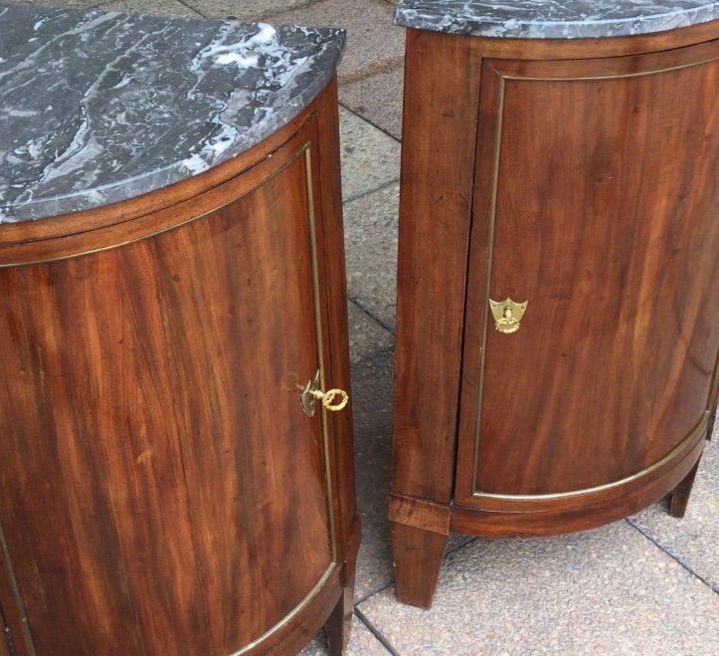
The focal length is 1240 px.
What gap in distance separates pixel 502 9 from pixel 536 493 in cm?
81

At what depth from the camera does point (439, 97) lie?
5.34 feet

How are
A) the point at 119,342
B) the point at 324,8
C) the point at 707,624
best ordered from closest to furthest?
the point at 119,342 < the point at 707,624 < the point at 324,8

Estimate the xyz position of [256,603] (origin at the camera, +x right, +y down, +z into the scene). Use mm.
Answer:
(-149, 397, 1778)

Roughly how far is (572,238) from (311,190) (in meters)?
0.40

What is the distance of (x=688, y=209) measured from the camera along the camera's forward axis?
179 cm

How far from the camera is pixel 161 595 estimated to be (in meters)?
1.65

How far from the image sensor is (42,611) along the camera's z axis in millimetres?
1623

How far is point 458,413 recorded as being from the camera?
75.5 inches

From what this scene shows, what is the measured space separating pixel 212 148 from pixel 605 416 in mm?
878

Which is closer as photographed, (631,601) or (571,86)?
(571,86)

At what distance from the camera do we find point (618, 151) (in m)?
1.66

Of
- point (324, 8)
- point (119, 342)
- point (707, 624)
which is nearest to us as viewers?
point (119, 342)

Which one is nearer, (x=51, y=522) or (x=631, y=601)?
(x=51, y=522)

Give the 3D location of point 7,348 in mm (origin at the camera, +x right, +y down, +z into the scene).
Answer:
(-397, 24, 1381)

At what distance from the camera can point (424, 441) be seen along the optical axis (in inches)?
77.1

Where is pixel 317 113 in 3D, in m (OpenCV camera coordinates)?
(-0.05, -0.26, 1.53)

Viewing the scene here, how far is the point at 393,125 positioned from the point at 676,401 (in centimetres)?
170

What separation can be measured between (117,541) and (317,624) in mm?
465

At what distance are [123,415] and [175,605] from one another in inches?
13.4

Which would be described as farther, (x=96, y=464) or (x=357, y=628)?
(x=357, y=628)

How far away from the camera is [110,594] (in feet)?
5.32

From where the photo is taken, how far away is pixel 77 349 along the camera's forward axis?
1.40 m
